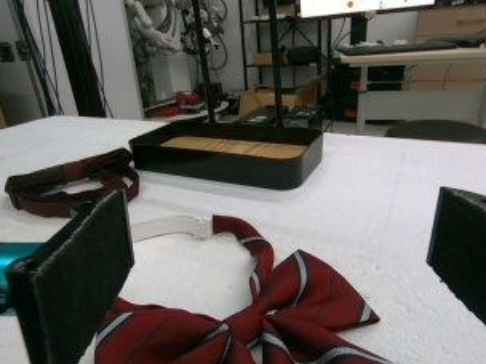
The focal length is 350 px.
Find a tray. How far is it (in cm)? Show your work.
Location: (286, 147)
Edge pixels: (129, 148), (321, 160)
Size in the image = √((321 - 129)² + (160 - 148)²) = 192 px
Real size ≈ 20.0 cm
Distance from the camera = focal length × real size / size in the image = 350 × 20.0 / 192 = 36.5 cm
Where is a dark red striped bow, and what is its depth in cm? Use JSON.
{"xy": [162, 344], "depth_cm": 14.9}
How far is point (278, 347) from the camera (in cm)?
14.3
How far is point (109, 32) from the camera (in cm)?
233.3
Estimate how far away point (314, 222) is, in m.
0.254
